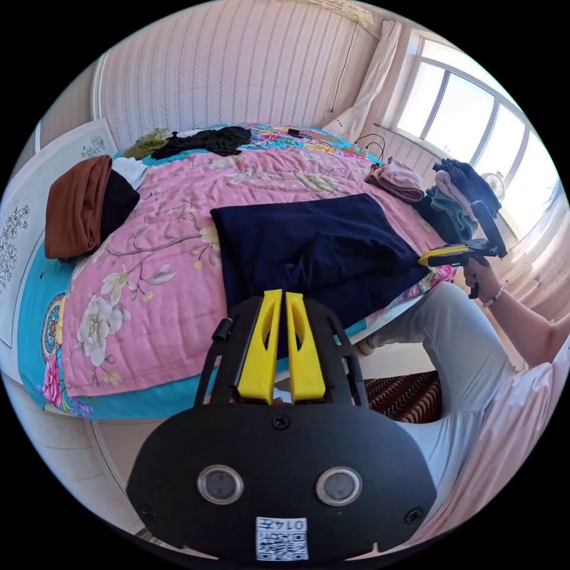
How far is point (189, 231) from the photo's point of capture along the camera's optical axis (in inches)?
11.43

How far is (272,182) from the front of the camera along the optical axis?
0.465m

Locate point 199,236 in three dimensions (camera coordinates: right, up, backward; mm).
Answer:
(-171, 105, -290)

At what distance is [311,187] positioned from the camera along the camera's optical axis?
1.600ft

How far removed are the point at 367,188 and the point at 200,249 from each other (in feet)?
2.168

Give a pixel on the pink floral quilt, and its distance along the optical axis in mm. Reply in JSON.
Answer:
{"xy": [154, 267], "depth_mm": 243}

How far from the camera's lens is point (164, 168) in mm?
452

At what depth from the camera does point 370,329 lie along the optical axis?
33.9 cm

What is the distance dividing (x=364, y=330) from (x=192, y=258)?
0.371 meters

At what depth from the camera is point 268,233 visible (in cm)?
28.7

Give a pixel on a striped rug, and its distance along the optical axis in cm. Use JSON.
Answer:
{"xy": [404, 401], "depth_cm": 30.7}

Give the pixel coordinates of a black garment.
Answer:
(202, 139)

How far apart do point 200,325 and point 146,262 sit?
0.169 m

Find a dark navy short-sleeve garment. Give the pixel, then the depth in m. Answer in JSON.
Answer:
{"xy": [309, 249], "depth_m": 0.280}

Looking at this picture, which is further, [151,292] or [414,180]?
[414,180]

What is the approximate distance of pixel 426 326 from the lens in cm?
41.9

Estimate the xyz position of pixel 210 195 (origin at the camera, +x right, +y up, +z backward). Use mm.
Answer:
(-205, 256, -377)

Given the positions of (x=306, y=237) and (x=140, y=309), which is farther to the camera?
(x=306, y=237)

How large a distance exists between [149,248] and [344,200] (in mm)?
493

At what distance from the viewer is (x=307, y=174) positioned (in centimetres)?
53.9

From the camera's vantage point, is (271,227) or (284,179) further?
(284,179)
